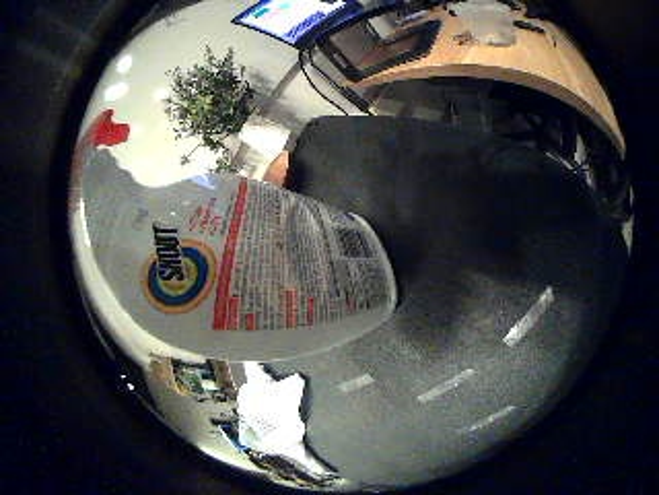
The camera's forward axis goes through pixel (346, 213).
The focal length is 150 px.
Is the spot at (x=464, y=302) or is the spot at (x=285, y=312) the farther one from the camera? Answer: The spot at (x=464, y=302).
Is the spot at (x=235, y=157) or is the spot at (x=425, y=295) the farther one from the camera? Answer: The spot at (x=235, y=157).
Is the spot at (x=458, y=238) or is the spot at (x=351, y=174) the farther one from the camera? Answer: The spot at (x=351, y=174).
